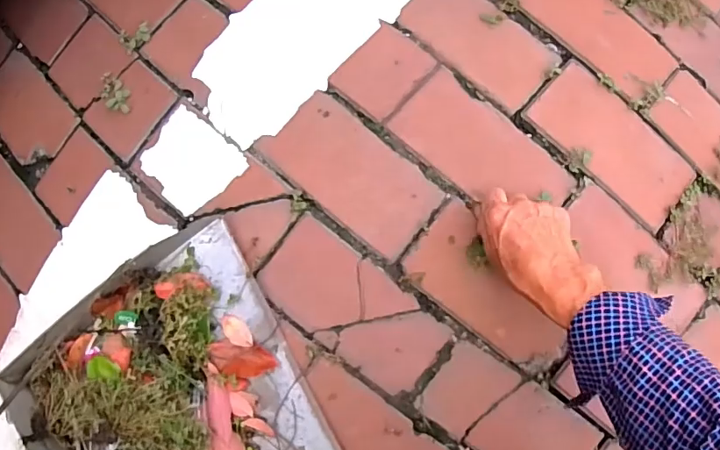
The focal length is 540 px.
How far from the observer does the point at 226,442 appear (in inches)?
21.54

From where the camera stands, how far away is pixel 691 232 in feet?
1.87

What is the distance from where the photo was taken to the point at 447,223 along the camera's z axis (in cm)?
58.1

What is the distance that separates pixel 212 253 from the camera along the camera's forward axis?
1.920 ft

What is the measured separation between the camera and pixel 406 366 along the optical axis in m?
0.58

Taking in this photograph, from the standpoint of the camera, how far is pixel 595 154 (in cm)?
57.8

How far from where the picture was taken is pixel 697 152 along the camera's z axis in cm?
57.5

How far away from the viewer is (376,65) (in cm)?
61.1

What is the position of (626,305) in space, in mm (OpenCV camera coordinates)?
(223, 65, 409)

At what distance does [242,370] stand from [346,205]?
21.2 cm

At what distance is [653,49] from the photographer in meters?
0.60

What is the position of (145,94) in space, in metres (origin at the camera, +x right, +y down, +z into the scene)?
(-0.276, -0.168, 0.631)

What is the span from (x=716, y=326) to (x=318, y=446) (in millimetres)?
505

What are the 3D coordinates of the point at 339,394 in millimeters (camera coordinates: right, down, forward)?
(-26, 185, 573)
